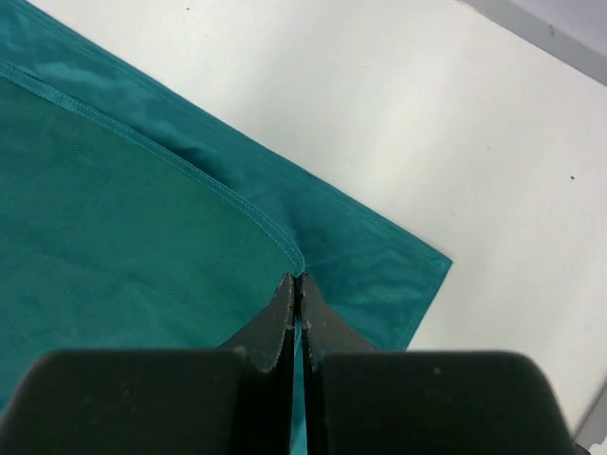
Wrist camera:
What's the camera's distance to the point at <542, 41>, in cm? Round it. It's 29 centimeters away.
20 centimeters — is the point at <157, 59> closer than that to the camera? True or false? False
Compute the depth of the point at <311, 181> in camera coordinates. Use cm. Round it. 26 centimeters or so.
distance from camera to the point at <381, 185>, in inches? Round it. Close to 10 inches.
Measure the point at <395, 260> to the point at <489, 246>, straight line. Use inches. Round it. 3 inches or so.
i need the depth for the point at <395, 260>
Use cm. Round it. 26 centimeters from the camera.
